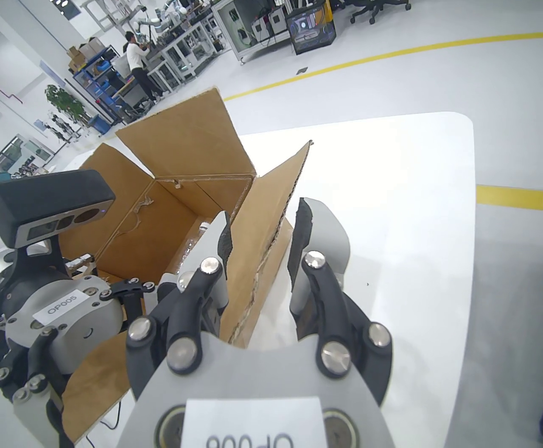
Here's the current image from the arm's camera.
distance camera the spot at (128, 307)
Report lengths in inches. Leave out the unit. 7.1
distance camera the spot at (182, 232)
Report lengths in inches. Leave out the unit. 21.5
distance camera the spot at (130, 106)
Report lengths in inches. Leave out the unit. 185.0
